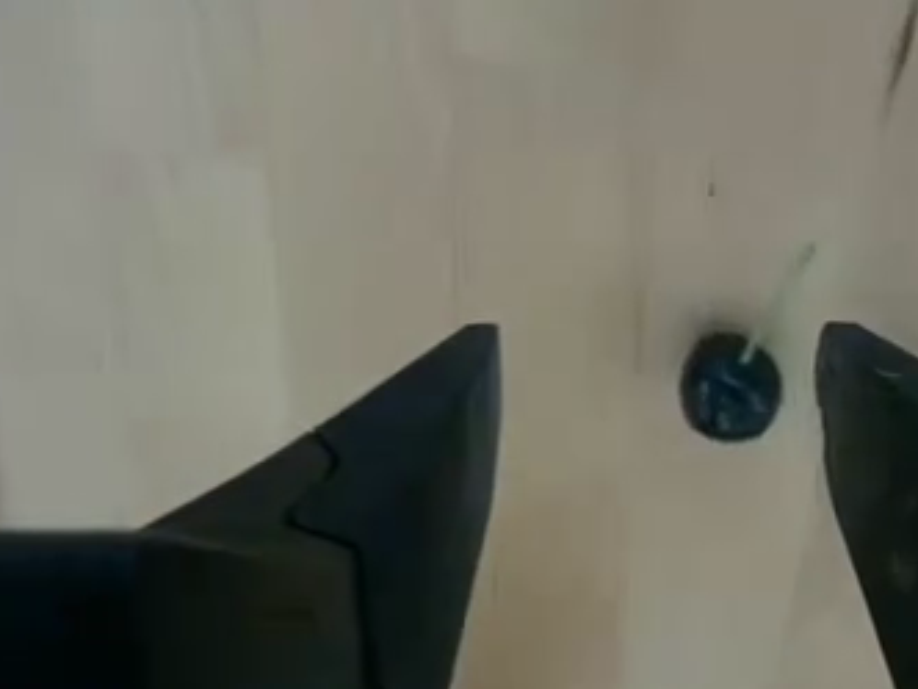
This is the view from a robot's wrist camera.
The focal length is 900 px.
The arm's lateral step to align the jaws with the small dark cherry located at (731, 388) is 0.024 metres right.
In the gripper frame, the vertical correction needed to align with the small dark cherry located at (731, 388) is 0.053 metres down.
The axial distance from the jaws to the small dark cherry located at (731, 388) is 0.085 metres.
